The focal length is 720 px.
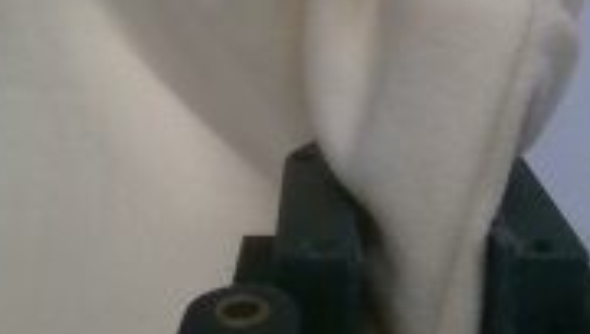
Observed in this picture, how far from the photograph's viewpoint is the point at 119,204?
0.592ft

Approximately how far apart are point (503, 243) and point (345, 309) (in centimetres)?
1.8

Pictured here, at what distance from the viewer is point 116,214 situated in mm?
181

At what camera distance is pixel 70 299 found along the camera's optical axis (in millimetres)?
187

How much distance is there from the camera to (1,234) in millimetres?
191

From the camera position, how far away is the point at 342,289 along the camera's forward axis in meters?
0.074

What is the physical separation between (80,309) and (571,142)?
145 millimetres

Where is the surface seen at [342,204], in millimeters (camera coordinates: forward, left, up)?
(84, -6, -4)

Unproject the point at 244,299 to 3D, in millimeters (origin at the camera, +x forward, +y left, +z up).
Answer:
(69, 5, -13)

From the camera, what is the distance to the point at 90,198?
0.602ft

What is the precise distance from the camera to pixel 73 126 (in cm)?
18.4

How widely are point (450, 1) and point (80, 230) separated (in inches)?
5.41

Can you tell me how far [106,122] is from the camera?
18.1 centimetres

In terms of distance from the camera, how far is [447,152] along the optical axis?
7.5 centimetres

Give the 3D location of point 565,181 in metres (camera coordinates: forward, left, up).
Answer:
(0.202, -0.078, -0.004)
